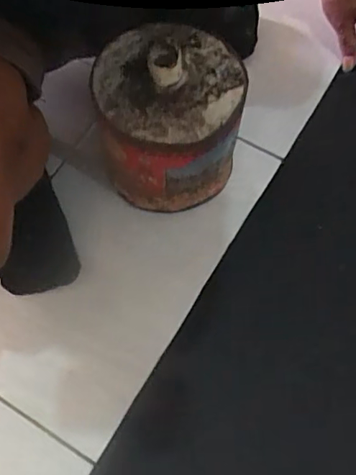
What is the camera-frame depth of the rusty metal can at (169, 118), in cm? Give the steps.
Edges: (168, 23), (168, 212)
Physical size across the view ≈ 19.9 cm
Size in pixels = 212 − 23 = 189 px
Focal length ≈ 520 px
Distance = focal length × physical size / size in pixels = 520 × 19.9 / 189 = 54.8 cm
